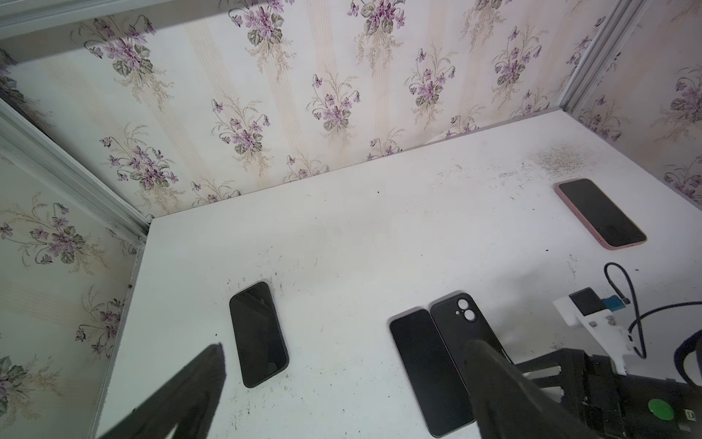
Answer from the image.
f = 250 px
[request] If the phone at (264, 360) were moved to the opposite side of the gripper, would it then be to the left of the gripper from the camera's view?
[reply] No
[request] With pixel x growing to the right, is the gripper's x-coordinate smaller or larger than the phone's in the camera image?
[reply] Larger
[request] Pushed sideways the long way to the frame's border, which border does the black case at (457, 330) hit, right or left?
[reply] Left
